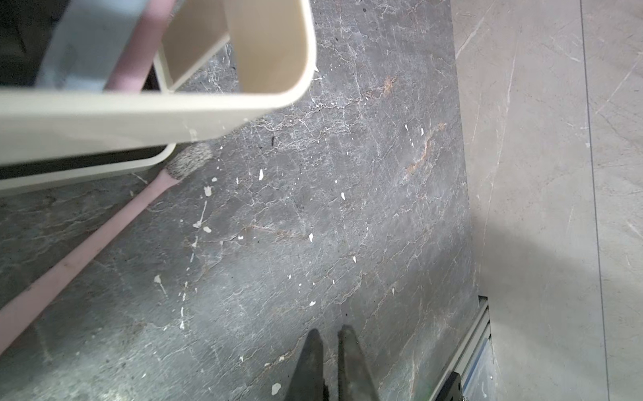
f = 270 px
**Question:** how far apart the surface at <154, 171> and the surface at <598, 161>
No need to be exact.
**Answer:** 0.61 meters.

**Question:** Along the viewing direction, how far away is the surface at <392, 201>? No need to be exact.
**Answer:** 0.30 meters.

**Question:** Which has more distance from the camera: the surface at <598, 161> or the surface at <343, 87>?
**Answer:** The surface at <598, 161>.

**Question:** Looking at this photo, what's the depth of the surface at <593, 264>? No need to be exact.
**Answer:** 0.44 meters.

